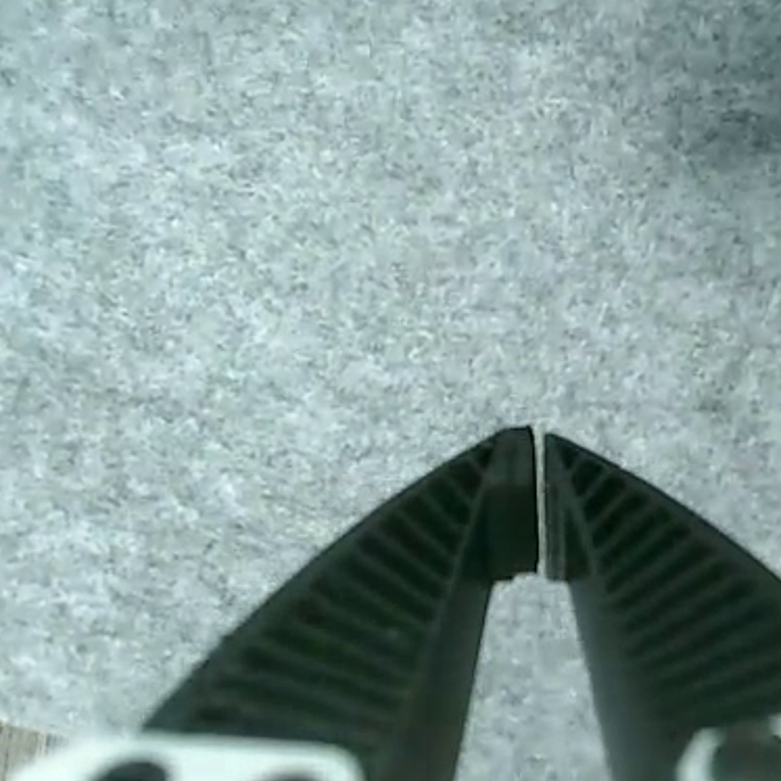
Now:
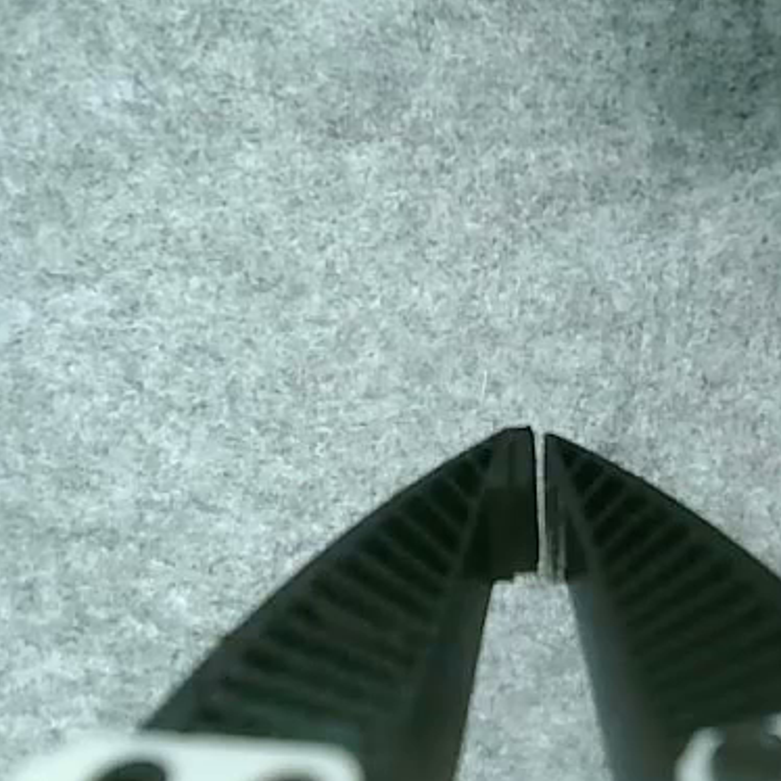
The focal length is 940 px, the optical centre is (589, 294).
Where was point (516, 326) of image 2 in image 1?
[649, 261]
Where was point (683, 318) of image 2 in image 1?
out of view
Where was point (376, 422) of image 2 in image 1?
[483, 335]
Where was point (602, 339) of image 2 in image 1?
[732, 290]
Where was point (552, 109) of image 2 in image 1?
[739, 45]
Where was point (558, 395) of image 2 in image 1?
[674, 340]
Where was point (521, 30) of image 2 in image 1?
out of view
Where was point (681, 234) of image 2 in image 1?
out of view
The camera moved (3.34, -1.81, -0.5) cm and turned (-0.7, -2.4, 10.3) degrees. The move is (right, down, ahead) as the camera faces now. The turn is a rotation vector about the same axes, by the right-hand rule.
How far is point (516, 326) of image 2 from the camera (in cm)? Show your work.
Same point in image 1: (649, 261)
Lens distortion: small
Corrected for the turn = (649, 261) rotated by (0.7, 2.4, -10.3) degrees = (681, 236)
Parallax in x = 681 − 516 = 165 px
Pixels from centre = 681 − 589 = 92 px
Depth = (focal length × move right − pixels from centre × move ahead) / parallax = (940 × 3.34 − 92 × (-0.5)) / 165 = (3139.6 − (-46)) / 165 = 3185.6 / 165 = 19.3 cm
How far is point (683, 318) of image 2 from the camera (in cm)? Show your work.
Same point in image 1: out of view, so can't triangulate
Depth ≈ 19.3 cm
